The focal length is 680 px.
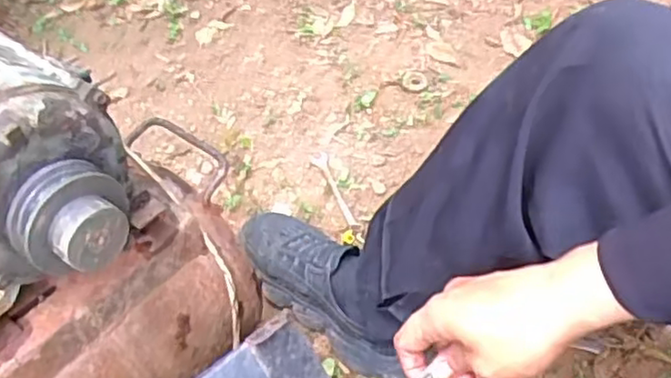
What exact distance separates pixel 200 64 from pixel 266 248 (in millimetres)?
500

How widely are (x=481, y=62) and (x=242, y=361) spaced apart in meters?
0.91

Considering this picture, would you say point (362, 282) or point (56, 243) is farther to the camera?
point (362, 282)

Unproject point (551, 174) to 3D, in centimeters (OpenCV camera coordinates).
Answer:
(16.2, -1.1, 50.9)

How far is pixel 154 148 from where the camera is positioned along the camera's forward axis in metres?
1.06

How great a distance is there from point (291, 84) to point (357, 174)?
0.25 metres

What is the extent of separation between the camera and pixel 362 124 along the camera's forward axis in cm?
111.9

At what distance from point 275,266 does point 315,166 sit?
0.25 meters

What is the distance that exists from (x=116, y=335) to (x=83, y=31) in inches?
33.43

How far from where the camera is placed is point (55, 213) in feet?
1.40

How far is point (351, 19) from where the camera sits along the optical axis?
130.8cm

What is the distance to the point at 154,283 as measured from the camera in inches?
23.81

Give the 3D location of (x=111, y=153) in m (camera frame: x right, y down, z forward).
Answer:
(-0.161, -0.026, 0.486)

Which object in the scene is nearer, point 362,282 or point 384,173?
point 362,282

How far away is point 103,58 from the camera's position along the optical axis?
1211 mm

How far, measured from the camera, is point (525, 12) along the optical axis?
129.1cm

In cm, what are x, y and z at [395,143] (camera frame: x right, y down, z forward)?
(9.6, -7.4, 109.3)

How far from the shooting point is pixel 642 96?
43.3 centimetres

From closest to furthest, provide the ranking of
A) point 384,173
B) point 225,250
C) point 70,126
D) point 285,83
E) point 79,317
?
point 70,126, point 79,317, point 225,250, point 384,173, point 285,83

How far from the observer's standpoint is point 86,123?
45.9 centimetres

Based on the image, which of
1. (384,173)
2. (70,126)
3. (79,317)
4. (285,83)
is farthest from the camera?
(285,83)

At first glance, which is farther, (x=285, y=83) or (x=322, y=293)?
(x=285, y=83)

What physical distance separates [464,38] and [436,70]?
114 mm
